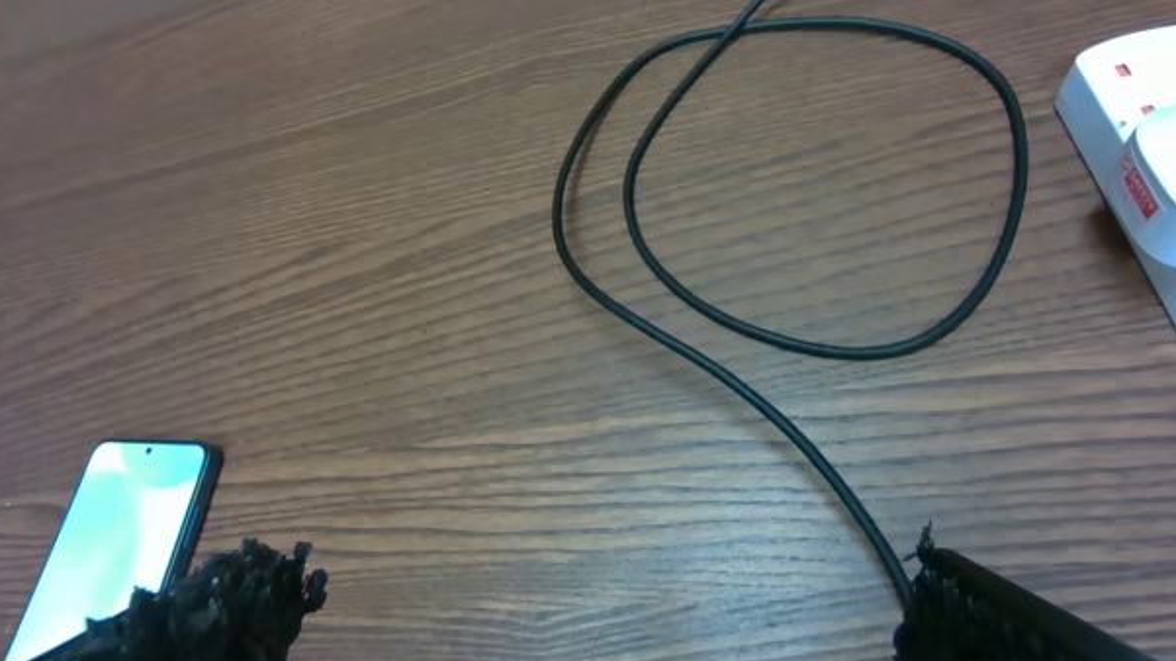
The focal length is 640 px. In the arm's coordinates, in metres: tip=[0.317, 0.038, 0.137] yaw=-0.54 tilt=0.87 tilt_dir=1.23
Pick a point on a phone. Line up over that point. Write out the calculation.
Phone: at (126, 544)
Where the gripper would land: (701, 611)
Gap right in the picture ~ -0.259 m
Gap up in the picture ~ 0.025 m
Picture right, in the arm's axes = (cos(yaw), sin(yaw)) = (cos(-0.54), sin(-0.54)) = (0.858, -0.514)
Picture up, in the arm's axes = (-sin(yaw), cos(yaw)) = (0.514, 0.858)
Move = gap right * picture right + gap up * picture up = -0.259 * (0.858, -0.514) + 0.025 * (0.514, 0.858) = (-0.209, 0.155) m
Target = tip + move = (0.317, 0.038) + (-0.209, 0.155) = (0.108, 0.193) m
Distance to move = sqrt((-0.209)**2 + 0.155**2) = 0.260 m
Already lined up (within 0.02 m)? 0.260 >= 0.02, so no
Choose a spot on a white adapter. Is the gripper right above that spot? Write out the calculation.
White adapter: at (1151, 88)
Where the gripper would land: (701, 611)
Gap right in the picture ~ 0.180 m
Gap up in the picture ~ 0.182 m
Picture right, in the arm's axes = (cos(yaw), sin(yaw)) = (cos(-0.54), sin(-0.54)) = (0.858, -0.514)
Picture up, in the arm's axes = (-sin(yaw), cos(yaw)) = (0.514, 0.858)
Move = gap right * picture right + gap up * picture up = 0.180 * (0.858, -0.514) + 0.182 * (0.514, 0.858) = (0.248, 0.064) m
Target = tip + move = (0.317, 0.038) + (0.248, 0.064) = (0.565, 0.102) m
Distance to move = sqrt(0.248**2 + 0.064**2) = 0.256 m
Lined up (within 0.02 m)? 0.256 >= 0.02, so no
